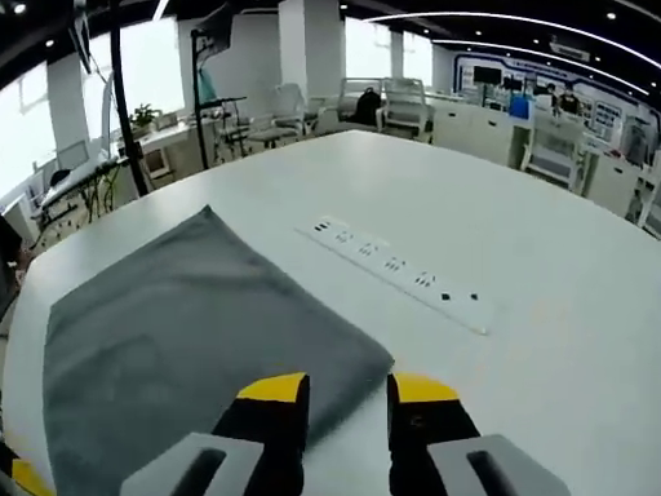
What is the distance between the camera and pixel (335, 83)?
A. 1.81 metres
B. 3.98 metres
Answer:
B
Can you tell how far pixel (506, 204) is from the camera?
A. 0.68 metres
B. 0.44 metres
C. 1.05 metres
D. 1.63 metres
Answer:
B
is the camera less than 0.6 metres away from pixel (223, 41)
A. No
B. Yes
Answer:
A
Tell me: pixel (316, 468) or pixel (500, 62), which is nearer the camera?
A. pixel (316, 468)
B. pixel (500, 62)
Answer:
A
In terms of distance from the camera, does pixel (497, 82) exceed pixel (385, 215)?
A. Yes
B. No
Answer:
A
